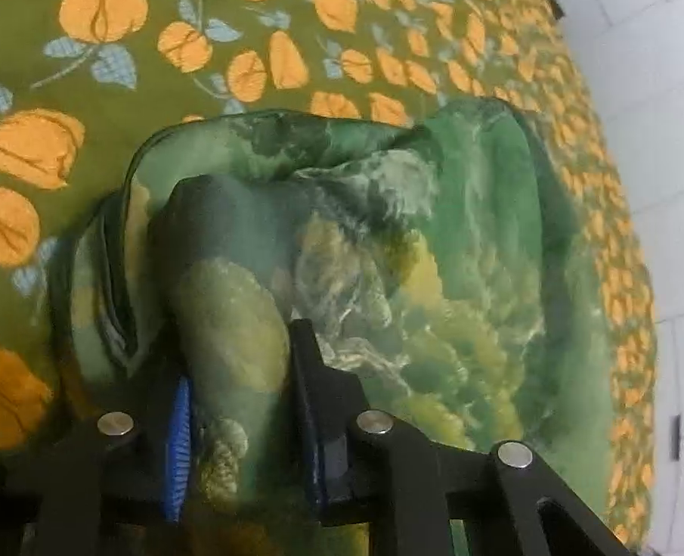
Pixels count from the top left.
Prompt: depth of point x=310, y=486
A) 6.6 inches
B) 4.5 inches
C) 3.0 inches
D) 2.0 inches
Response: C

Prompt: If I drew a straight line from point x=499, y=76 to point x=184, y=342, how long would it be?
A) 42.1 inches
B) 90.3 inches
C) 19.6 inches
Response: C

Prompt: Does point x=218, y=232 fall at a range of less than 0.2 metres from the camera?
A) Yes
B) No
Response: A

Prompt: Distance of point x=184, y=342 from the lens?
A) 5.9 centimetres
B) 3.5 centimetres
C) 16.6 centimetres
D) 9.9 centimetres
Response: D

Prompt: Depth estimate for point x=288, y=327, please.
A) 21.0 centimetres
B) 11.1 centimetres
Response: B

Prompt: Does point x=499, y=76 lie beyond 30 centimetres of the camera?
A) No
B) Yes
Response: B

